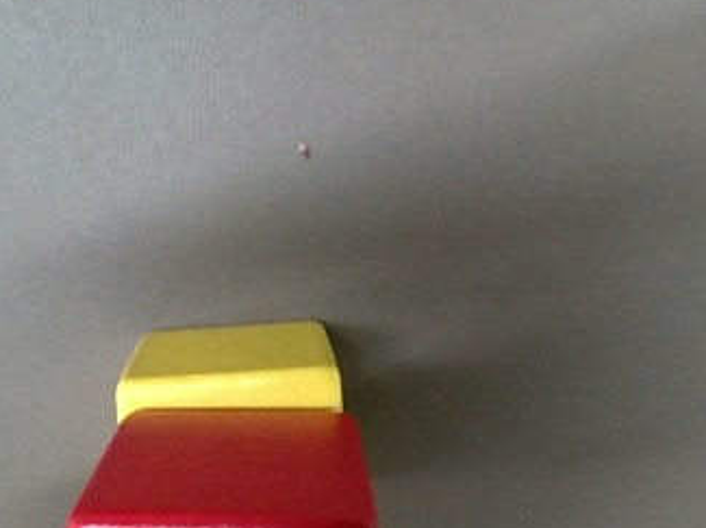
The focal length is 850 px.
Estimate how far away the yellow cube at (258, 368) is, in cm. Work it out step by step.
Real span ≈ 4.7 cm
Endpoints: (125, 375), (336, 364)
Span in pixels = √((336 − 125)² + (375 − 364)²) = 211 px
Distance from the camera = focal length × real span ÷ span in pixels = 850 × 4.7 ÷ 211 = 18.9 cm
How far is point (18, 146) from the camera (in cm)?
21.2
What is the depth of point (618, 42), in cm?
21.6
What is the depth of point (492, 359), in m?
0.229
